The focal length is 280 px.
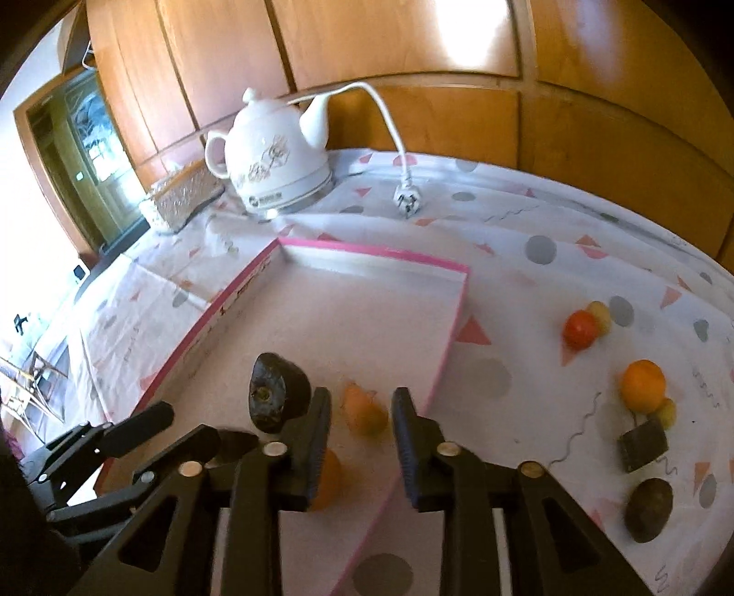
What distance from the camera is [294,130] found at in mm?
299

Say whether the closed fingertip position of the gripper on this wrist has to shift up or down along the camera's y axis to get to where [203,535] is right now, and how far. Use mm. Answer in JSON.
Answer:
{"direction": "down", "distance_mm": 19}

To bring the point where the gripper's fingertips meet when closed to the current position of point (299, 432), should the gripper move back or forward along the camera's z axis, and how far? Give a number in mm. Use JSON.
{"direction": "back", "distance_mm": 41}

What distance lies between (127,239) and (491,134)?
0.90 meters

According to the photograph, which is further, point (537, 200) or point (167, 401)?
point (537, 200)

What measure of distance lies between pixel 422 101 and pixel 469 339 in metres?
0.34

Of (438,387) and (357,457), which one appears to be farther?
(438,387)

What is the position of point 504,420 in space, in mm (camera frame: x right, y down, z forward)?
(88, 61, 148)

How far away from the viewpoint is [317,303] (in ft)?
0.76

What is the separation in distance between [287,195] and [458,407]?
33.5 centimetres

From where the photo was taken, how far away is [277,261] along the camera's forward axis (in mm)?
268

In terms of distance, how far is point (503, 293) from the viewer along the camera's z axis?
0.678ft

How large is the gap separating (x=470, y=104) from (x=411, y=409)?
0.38 m

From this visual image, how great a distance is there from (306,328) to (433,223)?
16.1 cm

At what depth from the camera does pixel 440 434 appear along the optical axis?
8.7cm

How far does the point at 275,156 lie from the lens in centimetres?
30.6

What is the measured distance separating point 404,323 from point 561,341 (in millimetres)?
123

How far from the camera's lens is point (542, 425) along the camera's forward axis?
139 millimetres

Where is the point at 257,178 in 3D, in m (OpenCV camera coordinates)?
(-0.136, -0.188, 0.322)

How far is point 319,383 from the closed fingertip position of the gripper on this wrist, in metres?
0.06

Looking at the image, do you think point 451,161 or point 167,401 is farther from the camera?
point 451,161

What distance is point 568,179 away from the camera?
0.877 ft

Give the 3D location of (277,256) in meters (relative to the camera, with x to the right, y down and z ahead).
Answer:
(-0.082, -0.063, 0.267)

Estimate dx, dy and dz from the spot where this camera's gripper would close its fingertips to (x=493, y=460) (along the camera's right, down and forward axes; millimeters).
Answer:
(75, 43, 5)

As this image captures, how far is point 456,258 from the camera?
0.764ft

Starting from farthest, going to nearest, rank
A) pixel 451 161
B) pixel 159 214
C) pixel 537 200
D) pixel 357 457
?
pixel 159 214 > pixel 451 161 > pixel 537 200 > pixel 357 457

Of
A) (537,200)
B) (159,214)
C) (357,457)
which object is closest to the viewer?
(357,457)
